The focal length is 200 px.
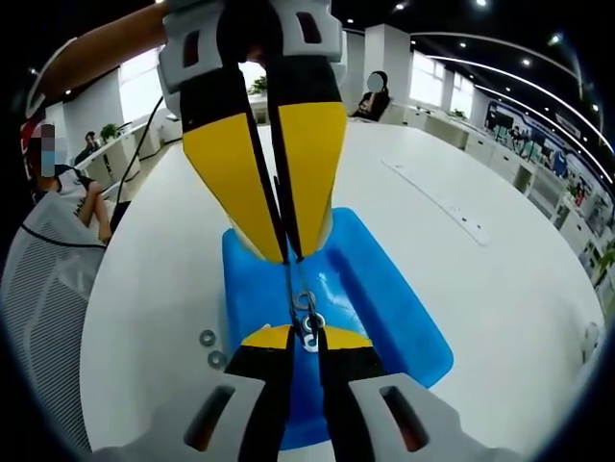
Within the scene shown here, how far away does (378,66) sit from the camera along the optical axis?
2766 mm

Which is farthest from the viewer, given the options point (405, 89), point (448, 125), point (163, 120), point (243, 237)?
point (405, 89)

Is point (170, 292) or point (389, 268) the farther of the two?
point (170, 292)

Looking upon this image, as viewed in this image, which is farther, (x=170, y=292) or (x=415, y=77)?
(x=415, y=77)

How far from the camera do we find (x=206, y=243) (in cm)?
22.8

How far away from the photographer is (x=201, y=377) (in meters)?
0.115

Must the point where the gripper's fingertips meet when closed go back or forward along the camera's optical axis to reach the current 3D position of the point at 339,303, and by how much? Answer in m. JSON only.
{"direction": "forward", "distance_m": 0.048}

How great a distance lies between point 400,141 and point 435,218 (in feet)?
1.446

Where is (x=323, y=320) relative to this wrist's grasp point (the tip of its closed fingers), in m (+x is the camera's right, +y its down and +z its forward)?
(0.007, 0.009, 0.034)

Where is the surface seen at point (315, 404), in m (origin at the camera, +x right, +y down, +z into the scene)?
(0.004, 0.121, 0.108)

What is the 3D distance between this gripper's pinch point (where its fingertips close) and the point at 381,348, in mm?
64

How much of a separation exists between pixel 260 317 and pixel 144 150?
4406mm

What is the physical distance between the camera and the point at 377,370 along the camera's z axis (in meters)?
0.064

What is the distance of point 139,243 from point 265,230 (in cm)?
28.8

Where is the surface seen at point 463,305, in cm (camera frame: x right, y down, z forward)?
(16.6, 7.6, 16.4)

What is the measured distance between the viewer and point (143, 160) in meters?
2.788

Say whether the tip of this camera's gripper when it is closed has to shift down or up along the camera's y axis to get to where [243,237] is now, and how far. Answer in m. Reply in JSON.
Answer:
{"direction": "up", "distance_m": 0.061}

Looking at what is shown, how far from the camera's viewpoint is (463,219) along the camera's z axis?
27.6 centimetres

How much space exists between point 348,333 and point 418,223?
0.753 feet

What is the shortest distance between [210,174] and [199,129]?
15 millimetres

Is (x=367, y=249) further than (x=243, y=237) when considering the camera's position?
Yes

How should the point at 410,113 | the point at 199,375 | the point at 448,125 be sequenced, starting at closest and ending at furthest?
the point at 199,375, the point at 448,125, the point at 410,113

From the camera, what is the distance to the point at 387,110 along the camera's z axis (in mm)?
1914

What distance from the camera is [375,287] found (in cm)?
16.1

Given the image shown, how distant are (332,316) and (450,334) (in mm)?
120

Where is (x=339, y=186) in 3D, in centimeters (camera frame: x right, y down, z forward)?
(5.0, -8.3, 33.3)

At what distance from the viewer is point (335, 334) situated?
0.301ft
